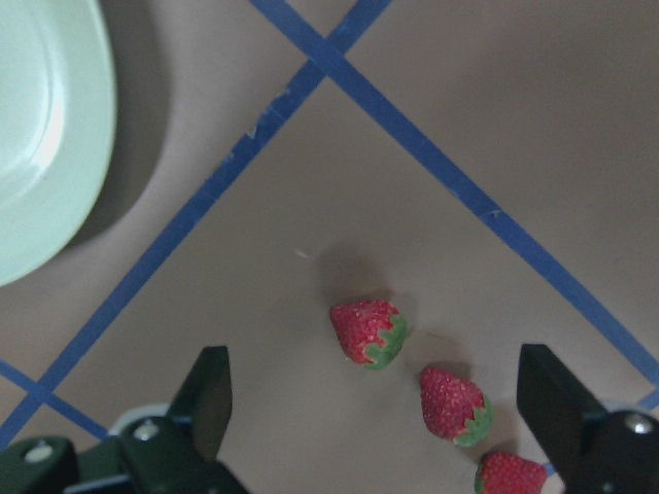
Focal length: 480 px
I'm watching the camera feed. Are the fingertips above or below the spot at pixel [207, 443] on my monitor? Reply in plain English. In the picture, the fingertips are above the spot at pixel [207, 443].
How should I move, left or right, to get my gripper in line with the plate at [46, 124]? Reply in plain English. Relative to my fingers, the plate at [46, 124] is on my left.
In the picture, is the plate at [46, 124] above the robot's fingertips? Yes.
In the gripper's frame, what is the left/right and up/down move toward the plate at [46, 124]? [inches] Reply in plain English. To center the plate at [46, 124] on the tool axis, the gripper moves 5.3 in to the left and 3.1 in up.
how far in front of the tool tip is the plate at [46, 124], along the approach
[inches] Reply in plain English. Only counting the approach direction, the plate at [46, 124] is forward of the fingertip plane by 2.3 in.
